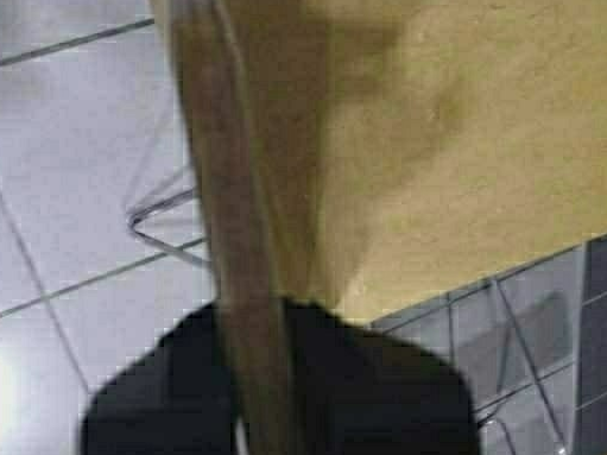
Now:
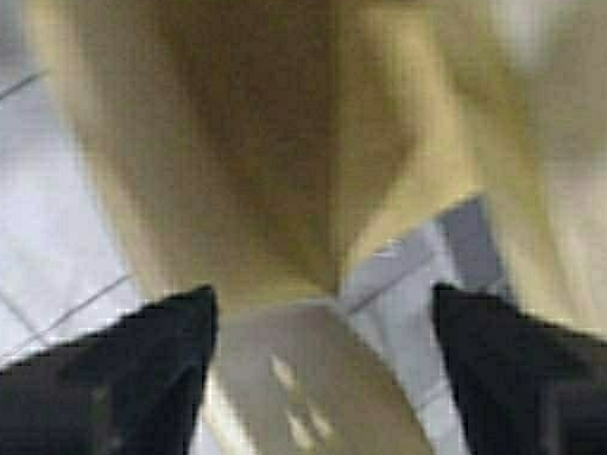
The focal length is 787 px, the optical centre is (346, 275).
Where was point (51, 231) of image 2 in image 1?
[10, 252]
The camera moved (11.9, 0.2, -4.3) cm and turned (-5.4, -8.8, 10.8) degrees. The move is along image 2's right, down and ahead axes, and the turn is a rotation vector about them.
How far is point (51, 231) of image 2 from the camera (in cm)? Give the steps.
Match in image 1: (10, 252)
Lens distortion: small
With the camera's turn undone = (10, 252) rotated by (5.4, 8.8, -10.8) degrees = (138, 230)
Shift in x = 138 - 51 = 87 px
Pixels from centre = 138 - 346 = -208 px
Depth = (focal length * move right - pixels from centre * move ahead) / shift = (787 * 11.9 - (-208) * (-4.3)) / 87 = (9365.3 - 894.4) / 87 = 8470.9 / 87 = 97.4 cm
